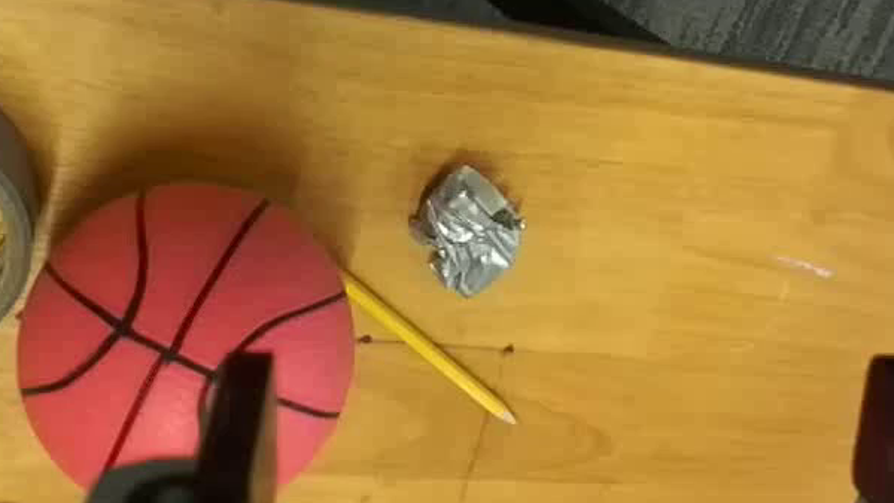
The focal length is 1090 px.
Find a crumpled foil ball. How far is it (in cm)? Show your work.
Position in the image: (470, 229)
Edges: (428, 188), (504, 274)
Size in the image = √((504 - 428)² + (274 - 188)²) = 115 px
Physical size ≈ 5.0 cm
Depth = focal length × physical size / size in the image = 1090 × 5.0 / 115 = 47.4 cm
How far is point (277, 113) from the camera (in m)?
0.42
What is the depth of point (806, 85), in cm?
46.8
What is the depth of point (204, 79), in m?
0.41
